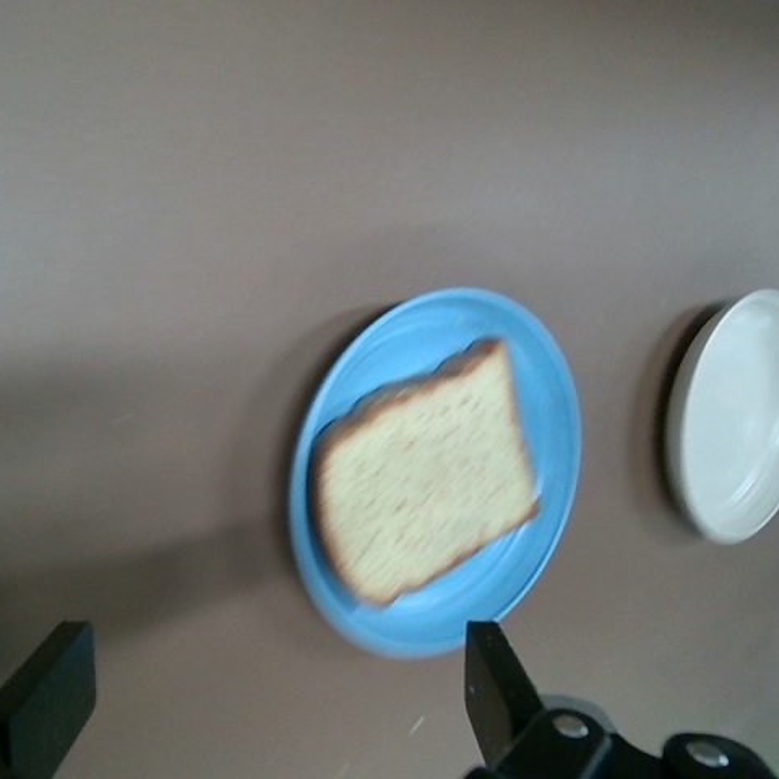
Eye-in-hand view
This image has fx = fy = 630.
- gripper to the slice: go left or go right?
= right
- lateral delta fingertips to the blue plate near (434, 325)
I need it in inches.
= right by 2.8
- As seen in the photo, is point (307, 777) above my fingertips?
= no
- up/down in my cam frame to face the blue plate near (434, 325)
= up
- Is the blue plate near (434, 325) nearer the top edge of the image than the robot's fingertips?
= yes
